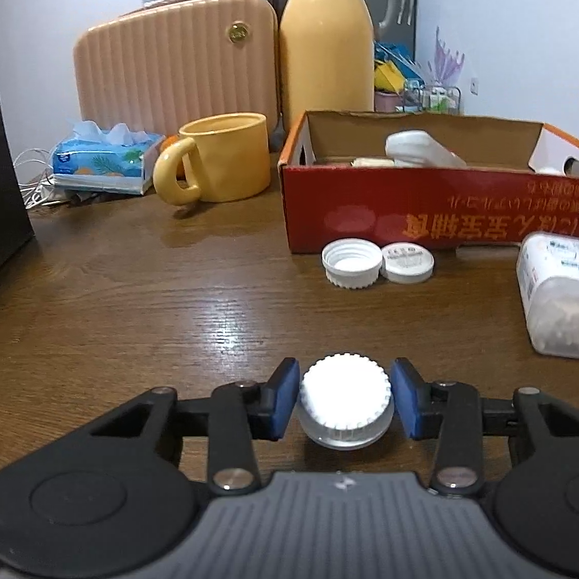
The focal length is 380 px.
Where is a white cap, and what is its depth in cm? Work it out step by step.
Location: (406, 263)
Edge pixels: (383, 263), (433, 263)
Apparent span = 433 - 383 = 50 px
Actual span ≈ 3.6 cm
Depth = focal length · actual span / apparent span = 380 · 3.6 / 50 = 27.4 cm
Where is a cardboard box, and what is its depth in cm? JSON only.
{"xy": [494, 203], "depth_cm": 26.9}
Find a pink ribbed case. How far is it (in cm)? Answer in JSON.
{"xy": [159, 69], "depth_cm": 42.3}
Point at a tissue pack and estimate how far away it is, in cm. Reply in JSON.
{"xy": [116, 159], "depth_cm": 37.5}
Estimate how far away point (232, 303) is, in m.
0.244
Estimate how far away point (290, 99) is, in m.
0.499
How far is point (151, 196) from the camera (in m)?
0.401
